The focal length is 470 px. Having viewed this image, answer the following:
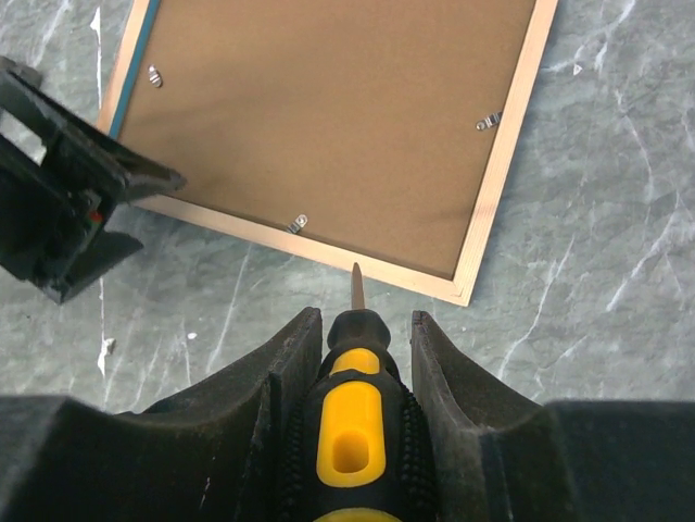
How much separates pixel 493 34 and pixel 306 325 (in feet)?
1.017

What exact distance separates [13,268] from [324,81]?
248 mm

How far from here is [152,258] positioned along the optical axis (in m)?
0.411

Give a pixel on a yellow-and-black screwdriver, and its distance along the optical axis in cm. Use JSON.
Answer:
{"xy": [352, 424], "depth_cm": 8.8}

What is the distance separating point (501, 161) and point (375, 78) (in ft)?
0.382

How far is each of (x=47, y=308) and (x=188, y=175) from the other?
178 millimetres

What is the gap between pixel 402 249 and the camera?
1.139ft

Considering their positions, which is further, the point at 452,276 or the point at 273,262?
the point at 273,262

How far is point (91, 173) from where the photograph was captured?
28.9cm

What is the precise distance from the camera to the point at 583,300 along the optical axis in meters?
0.323

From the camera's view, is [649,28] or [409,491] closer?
[409,491]

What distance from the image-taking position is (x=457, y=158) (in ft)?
1.121

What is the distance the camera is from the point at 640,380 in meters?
0.311

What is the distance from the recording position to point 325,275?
0.372 meters

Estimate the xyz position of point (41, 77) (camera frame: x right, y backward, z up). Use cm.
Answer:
(-27.8, -44.9, 16.7)

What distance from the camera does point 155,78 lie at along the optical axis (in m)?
0.410

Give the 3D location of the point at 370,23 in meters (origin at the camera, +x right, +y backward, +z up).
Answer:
(0.019, -0.365, 0.185)

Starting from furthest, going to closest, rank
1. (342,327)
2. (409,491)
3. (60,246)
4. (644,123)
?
(644,123), (60,246), (342,327), (409,491)
